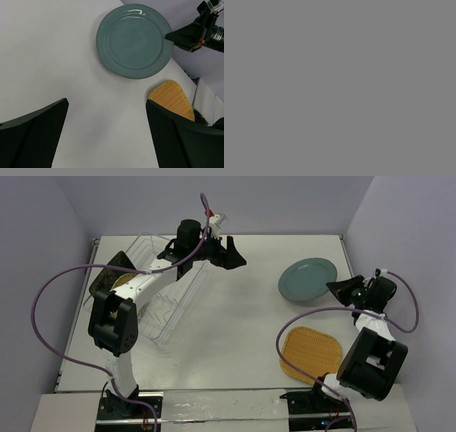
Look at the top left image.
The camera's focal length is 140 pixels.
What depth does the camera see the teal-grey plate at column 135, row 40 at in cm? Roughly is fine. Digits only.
40
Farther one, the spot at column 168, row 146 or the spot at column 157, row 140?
spot at column 157, row 140
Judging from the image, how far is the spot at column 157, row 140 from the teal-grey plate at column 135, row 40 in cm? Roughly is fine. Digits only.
34
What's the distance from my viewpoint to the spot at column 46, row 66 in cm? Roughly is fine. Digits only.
34
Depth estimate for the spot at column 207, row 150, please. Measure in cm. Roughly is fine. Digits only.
5
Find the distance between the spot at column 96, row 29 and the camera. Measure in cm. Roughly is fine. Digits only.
45
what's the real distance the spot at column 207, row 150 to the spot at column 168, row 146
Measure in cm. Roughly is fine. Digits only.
4
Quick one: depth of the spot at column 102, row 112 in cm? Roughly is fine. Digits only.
37
